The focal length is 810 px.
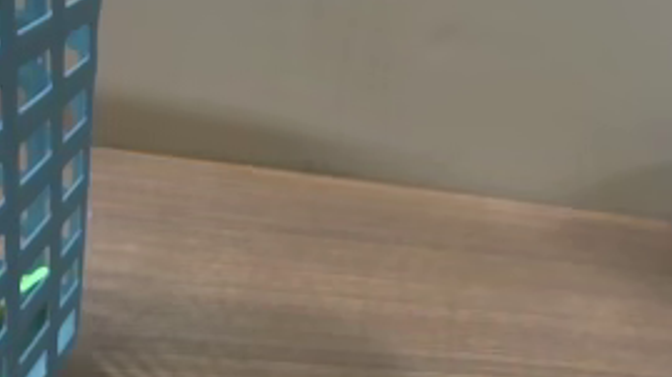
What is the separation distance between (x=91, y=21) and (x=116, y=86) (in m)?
0.334

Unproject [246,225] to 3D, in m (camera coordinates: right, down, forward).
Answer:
(-0.058, 0.026, 0.542)

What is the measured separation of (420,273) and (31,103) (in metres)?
0.299

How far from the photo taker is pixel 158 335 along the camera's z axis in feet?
1.382

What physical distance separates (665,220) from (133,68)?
0.421m

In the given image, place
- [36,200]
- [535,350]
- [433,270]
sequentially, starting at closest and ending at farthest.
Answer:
[36,200] < [535,350] < [433,270]

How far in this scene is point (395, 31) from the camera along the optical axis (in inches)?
23.29

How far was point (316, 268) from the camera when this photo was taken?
0.499 metres

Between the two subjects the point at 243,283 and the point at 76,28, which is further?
the point at 243,283

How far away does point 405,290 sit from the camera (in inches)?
19.17

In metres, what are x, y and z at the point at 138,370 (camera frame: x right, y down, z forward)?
(-0.094, 0.088, 0.394)

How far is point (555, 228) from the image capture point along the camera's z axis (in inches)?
23.11

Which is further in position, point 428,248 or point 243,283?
point 428,248

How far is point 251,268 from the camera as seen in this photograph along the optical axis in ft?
1.614

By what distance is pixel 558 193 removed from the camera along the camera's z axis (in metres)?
0.631

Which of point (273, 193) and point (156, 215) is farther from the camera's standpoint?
point (273, 193)

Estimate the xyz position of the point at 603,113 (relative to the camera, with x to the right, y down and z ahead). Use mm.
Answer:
(201, -56, 602)

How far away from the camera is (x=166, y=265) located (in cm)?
48.6

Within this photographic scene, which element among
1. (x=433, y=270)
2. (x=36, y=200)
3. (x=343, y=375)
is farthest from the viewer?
(x=433, y=270)

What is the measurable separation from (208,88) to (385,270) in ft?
0.686

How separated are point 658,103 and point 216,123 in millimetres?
332

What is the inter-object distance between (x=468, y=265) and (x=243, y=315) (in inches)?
6.20

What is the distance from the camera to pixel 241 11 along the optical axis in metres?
0.595
